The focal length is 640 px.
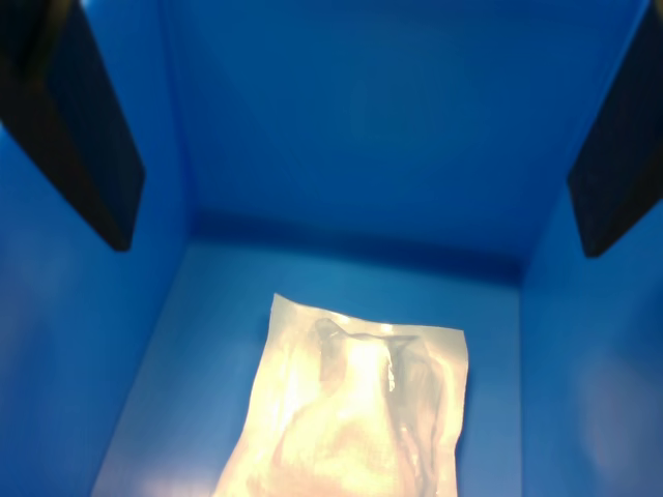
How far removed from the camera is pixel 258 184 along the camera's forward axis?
24.5cm

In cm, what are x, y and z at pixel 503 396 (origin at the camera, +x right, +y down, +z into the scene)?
(5.9, 5.2, 22.4)

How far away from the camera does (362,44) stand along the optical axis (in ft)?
0.642

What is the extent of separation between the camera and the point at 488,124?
0.211m

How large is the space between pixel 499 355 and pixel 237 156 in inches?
4.74

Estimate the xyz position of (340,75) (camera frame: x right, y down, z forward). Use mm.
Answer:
(2, -55, 205)

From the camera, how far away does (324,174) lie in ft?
0.777

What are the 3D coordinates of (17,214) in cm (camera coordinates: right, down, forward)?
(-6.6, -0.7, 13.5)

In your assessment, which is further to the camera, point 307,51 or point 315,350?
point 315,350

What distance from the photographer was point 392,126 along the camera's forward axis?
217 millimetres

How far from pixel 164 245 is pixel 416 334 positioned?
0.316 ft

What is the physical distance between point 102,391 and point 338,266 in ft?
0.328

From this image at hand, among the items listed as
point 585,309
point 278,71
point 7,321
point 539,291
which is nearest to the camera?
point 7,321

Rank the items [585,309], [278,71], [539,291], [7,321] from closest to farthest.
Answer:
[7,321] < [585,309] < [278,71] < [539,291]

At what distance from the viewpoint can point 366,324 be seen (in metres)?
0.232

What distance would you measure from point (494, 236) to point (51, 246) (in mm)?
161

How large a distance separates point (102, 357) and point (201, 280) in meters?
0.063

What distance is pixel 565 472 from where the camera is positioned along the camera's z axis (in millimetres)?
176

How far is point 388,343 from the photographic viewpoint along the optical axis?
0.223 m

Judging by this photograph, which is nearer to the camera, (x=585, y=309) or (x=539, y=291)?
(x=585, y=309)

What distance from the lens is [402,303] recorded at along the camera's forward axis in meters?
0.244

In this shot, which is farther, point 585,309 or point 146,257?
point 146,257

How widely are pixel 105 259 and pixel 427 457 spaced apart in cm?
11.4
